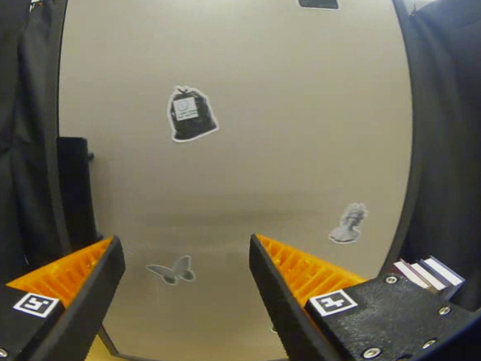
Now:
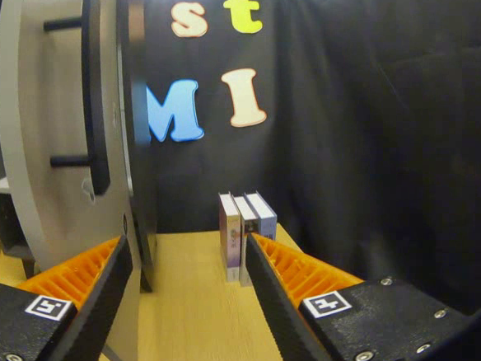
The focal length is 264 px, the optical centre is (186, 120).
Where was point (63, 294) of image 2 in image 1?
on the gripper
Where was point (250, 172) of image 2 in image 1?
hidden
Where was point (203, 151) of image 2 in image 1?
hidden
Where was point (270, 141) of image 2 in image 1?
hidden
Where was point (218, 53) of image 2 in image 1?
hidden
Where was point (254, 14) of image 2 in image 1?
hidden
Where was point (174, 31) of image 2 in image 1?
hidden
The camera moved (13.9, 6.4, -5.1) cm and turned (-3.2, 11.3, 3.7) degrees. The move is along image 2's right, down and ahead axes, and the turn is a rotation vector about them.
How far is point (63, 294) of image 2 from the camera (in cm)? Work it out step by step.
In image 1: it moves with the camera, so can't triangulate
Estimated depth ≈ 7.5 cm
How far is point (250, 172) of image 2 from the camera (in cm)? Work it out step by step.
In image 1: hidden, so can't triangulate
Estimated depth ≈ 102.3 cm
